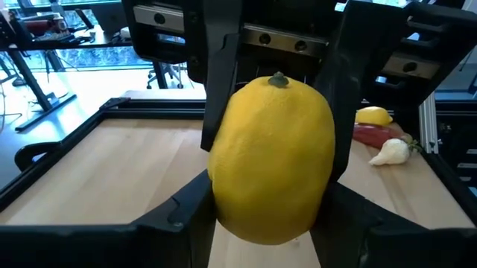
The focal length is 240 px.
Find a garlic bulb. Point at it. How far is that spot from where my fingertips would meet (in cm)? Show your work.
Where the fingertips would meet: at (263, 178), depth ≈ 11.0 cm
Garlic bulb: at (395, 152), depth ≈ 41.6 cm
Ahead = object depth − fingertip depth = 41.6 − 11.0 = 30.6 cm
Right of the fingertips ≈ 25.9 cm
Down from the fingertips ≈ 1.0 cm
Total distance = √(ahead² + right² + down²) = √(30.6² + 25.9² + 1.0²) = 40.1 cm
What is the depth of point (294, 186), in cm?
7.4
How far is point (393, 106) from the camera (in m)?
0.151
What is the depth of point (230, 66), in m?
0.105
